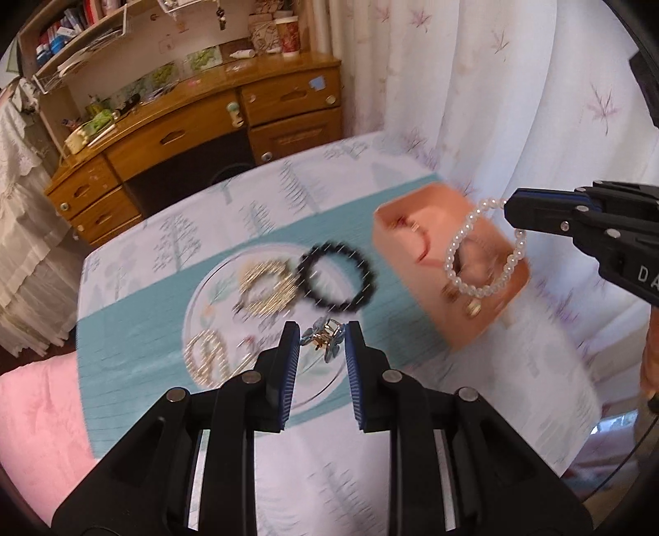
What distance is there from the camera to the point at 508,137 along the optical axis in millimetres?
332

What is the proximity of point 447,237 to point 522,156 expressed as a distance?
223 millimetres

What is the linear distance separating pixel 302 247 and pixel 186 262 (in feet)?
0.548

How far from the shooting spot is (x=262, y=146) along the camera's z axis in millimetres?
823

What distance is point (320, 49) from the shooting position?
751 millimetres

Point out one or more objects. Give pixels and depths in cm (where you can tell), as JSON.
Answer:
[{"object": "pink blanket", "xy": [37, 417]}, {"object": "black bead bracelet", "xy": [338, 280]}, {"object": "white pearl bracelet", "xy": [482, 252]}, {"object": "teal mat", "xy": [124, 355], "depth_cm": 24.3}, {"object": "pink tray", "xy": [416, 264], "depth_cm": 23.7}, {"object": "wooden desk", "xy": [194, 136], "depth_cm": 68.2}]

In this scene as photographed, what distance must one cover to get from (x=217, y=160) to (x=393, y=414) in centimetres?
91.8

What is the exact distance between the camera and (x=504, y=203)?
111mm

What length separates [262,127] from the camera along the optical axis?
76.7cm

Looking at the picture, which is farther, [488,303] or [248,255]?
[248,255]

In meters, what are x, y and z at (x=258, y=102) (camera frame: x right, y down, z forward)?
(-0.209, -0.508, 0.684)

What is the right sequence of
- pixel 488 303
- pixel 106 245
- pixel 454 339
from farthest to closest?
pixel 106 245, pixel 488 303, pixel 454 339

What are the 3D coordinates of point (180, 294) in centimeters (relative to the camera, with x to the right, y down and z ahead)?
(-18.6, 4.5, 29.1)

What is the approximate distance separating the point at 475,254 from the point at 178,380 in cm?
39.5

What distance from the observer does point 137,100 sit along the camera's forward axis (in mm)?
728

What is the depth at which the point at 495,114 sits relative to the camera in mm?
334

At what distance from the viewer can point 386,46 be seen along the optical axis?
0.472 m

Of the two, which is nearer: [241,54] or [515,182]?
[515,182]
